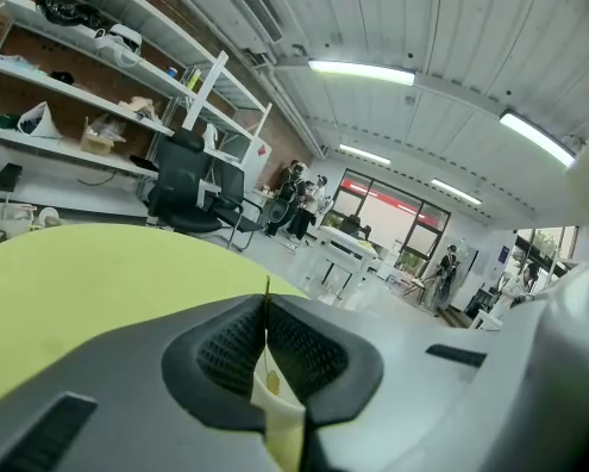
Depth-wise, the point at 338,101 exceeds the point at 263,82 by 0.5 meters.
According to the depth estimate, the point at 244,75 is 2.2 meters from the camera.
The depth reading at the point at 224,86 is 1.7 meters.
